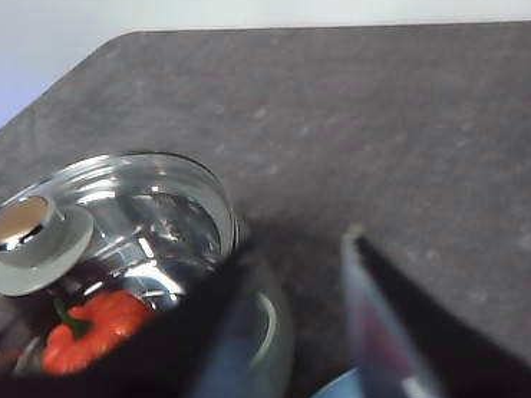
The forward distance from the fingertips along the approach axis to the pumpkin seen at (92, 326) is 9 in.
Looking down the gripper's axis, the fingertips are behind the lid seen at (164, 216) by 13 in.
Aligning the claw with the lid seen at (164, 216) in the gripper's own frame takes 4 in to the left and 7 in down.
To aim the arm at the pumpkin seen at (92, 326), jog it 6 in to the left and 8 in down.
